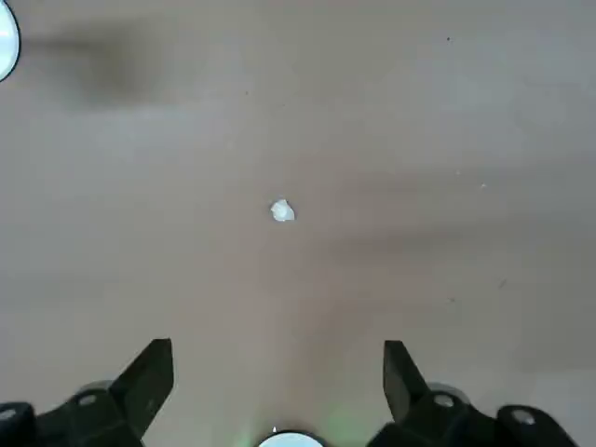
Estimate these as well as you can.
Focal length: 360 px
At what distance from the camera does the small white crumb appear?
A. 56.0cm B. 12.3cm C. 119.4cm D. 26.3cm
A.

